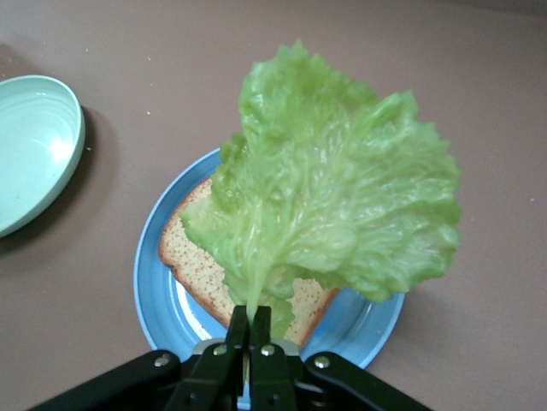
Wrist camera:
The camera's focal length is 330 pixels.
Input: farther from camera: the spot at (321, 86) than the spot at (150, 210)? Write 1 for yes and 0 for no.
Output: 0
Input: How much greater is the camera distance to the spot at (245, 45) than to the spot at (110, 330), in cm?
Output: 10.1
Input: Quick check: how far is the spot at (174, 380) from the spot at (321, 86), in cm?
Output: 11.6
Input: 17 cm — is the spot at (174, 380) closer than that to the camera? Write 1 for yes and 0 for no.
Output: 1
